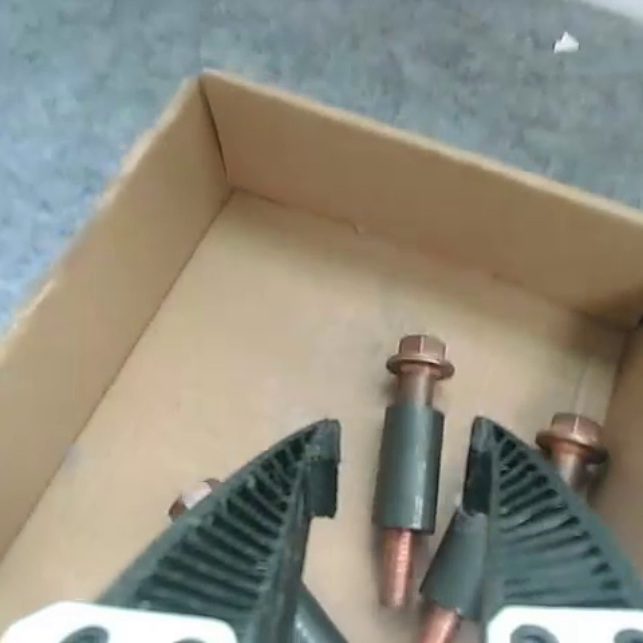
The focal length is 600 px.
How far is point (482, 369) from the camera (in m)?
0.195
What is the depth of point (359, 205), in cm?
20.0
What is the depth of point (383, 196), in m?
0.191
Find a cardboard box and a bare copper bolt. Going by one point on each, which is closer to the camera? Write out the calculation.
Cardboard box: at (275, 233), depth ≈ 21.3 cm
Bare copper bolt: at (572, 445), depth ≈ 17.1 cm
Compare the depths: 17.1 < 21.3
Closer to the camera: bare copper bolt
